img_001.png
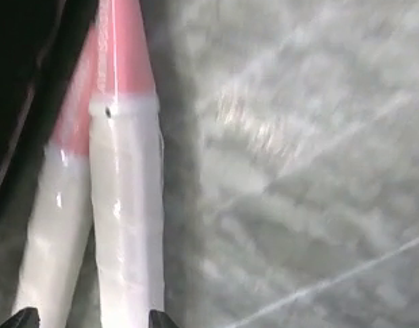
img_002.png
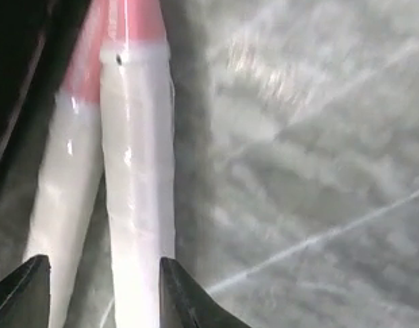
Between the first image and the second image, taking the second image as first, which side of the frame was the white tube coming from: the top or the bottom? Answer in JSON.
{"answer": "the top"}
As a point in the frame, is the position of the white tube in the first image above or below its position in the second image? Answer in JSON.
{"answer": "below"}
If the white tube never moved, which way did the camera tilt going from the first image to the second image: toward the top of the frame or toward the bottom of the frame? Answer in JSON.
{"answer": "toward the bottom of the frame"}
